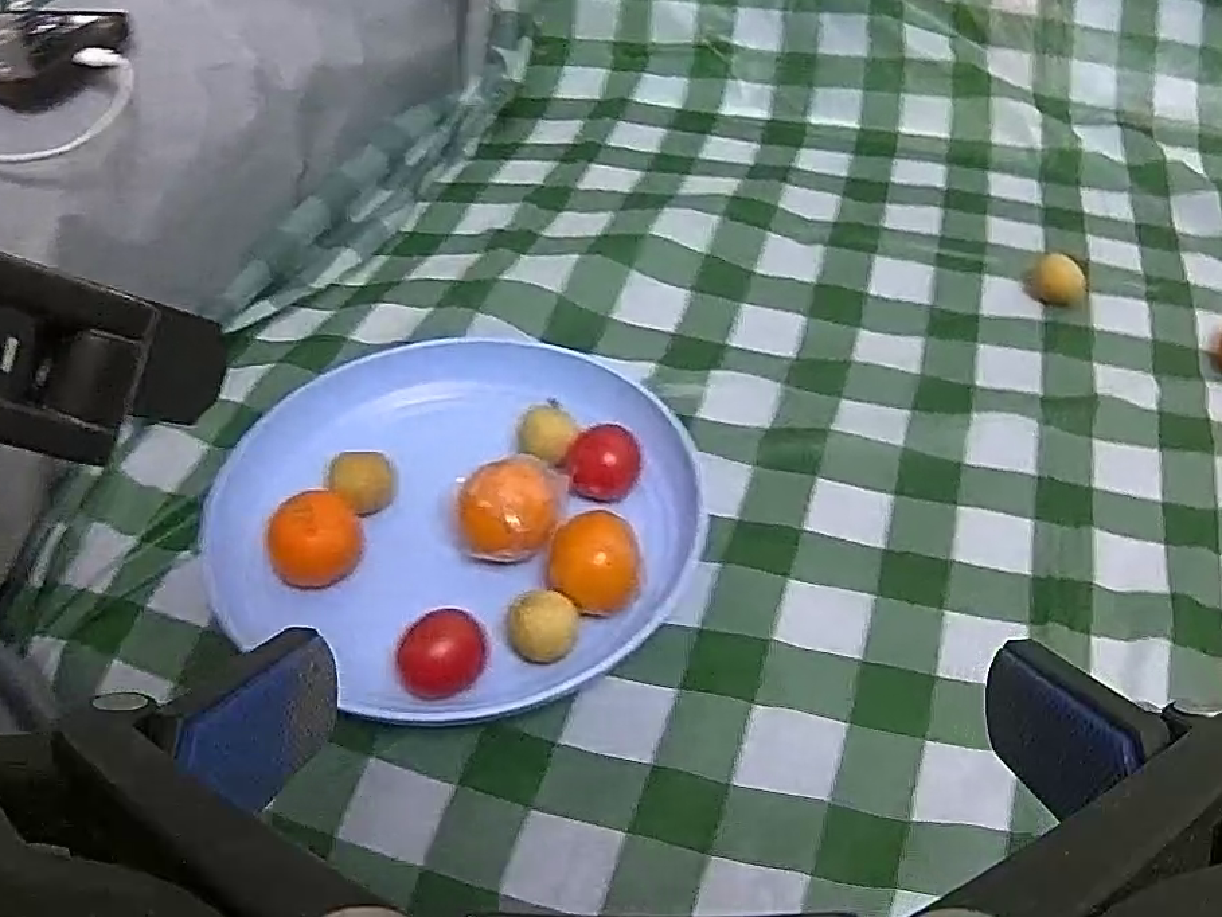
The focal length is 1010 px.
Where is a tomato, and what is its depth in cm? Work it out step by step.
Location: (442, 648)
Edges: (419, 618), (461, 688)
Span in pixels = sqrt((461 - 419)^2 + (688 - 618)^2) = 82 px
Actual span: about 2.8 cm
Distance = focal length * actual span / span in pixels = 1010 * 2.8 / 82 = 34.5 cm
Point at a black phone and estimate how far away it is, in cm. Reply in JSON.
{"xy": [2, 54], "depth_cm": 39.2}
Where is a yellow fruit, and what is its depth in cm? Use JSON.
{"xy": [539, 619], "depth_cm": 34.2}
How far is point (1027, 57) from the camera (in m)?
0.637
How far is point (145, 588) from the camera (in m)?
0.372
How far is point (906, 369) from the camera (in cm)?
47.8
